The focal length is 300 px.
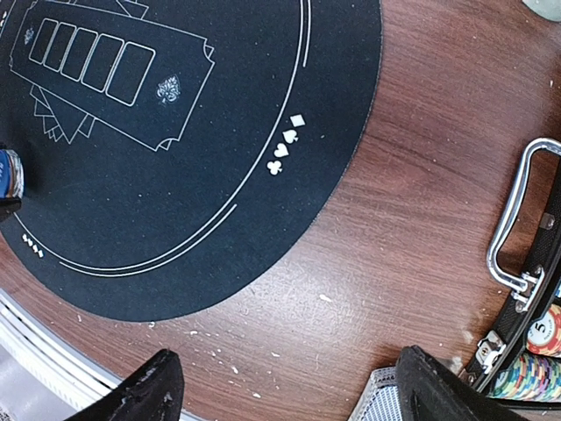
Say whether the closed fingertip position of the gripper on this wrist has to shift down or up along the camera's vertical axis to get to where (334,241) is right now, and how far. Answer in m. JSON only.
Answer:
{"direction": "up", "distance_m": 0.033}

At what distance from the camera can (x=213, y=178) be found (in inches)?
7.59

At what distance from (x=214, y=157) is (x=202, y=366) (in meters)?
0.176

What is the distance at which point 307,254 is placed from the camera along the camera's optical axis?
0.194 m

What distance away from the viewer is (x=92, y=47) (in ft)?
0.625

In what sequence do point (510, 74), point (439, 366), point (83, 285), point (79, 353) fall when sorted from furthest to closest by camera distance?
point (79, 353), point (83, 285), point (510, 74), point (439, 366)

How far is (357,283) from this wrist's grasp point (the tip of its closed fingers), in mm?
111

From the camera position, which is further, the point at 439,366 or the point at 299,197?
the point at 299,197

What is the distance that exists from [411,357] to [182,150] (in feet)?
0.588

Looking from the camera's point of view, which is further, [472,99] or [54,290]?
[54,290]

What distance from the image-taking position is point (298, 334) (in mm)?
206

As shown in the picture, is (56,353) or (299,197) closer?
(299,197)

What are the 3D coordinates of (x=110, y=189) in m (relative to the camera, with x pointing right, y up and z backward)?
(-0.138, 0.015, -0.208)

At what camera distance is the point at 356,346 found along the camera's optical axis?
0.200m

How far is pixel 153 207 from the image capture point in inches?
8.03

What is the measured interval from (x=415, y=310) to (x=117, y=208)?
23.6 cm

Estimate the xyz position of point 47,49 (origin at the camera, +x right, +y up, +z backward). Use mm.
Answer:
(-232, 155, -198)

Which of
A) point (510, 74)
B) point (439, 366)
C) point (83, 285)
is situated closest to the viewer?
point (439, 366)

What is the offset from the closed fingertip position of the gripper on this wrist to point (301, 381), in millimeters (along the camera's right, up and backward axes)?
(13, -87, -122)

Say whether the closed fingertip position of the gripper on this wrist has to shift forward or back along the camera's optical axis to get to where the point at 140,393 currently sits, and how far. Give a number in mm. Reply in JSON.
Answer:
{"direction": "back", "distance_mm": 26}

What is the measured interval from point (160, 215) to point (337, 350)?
6.46 inches

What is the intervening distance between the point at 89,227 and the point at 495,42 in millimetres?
347

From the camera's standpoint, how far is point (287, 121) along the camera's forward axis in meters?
0.179

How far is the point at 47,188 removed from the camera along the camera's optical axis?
221 mm

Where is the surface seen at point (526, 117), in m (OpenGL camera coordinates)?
(0.168, 0.062, -0.153)

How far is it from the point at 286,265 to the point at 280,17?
0.165 m

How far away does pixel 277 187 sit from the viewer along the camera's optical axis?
187 mm
